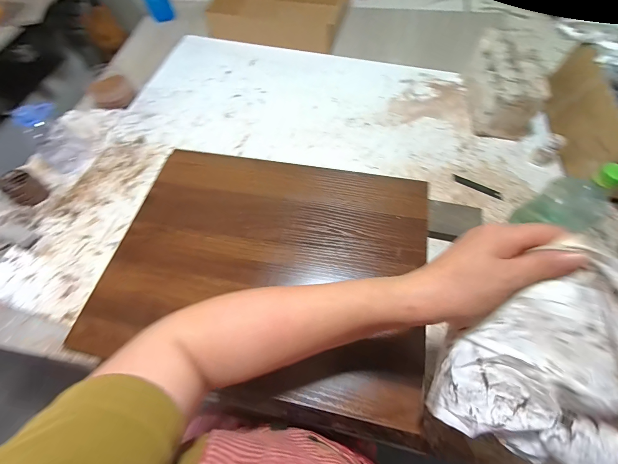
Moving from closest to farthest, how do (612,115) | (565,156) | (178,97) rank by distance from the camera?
1. (612,115)
2. (565,156)
3. (178,97)

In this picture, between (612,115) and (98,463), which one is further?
(612,115)

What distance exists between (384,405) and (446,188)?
17.57 inches

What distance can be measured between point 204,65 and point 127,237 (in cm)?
60.3

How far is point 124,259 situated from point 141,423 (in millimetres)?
299

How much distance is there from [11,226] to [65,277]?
188 millimetres

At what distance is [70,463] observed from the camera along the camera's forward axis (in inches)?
5.74

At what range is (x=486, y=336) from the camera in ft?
0.761

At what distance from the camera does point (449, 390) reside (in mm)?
246

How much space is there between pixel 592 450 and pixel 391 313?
18.2 cm

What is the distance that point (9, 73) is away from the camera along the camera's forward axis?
4.476 feet

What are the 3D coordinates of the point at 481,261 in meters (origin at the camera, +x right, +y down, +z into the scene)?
(0.123, 0.021, 0.211)

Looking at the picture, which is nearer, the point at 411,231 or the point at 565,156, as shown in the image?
the point at 411,231

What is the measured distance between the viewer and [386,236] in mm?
411

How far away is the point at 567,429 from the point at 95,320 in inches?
19.83

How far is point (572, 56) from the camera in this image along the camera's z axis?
0.633 metres

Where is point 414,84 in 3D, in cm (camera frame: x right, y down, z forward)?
(26.8, -37.5, 75.4)

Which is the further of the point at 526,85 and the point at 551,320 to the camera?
the point at 526,85

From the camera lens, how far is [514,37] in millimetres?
635

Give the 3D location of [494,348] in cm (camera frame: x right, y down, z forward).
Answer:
(14.2, 8.9, 22.8)

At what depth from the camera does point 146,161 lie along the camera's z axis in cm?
67.7

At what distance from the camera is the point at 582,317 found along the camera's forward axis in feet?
0.694

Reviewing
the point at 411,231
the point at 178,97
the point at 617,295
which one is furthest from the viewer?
the point at 178,97
